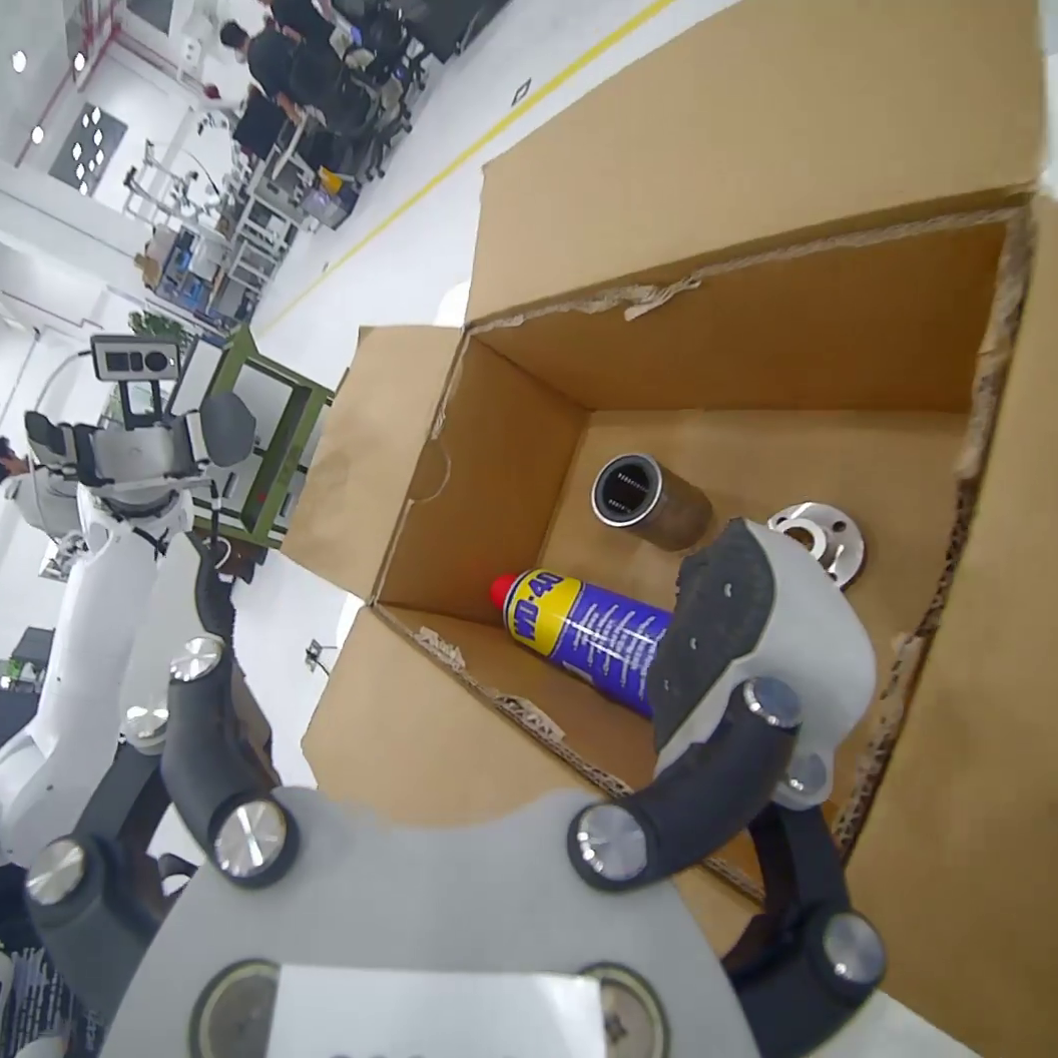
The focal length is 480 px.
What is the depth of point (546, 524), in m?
0.452
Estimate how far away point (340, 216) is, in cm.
403.3
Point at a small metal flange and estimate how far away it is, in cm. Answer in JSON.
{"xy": [823, 536], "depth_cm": 26.6}
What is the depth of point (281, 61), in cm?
313.2
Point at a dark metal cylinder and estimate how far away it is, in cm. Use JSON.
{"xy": [653, 499], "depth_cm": 30.3}
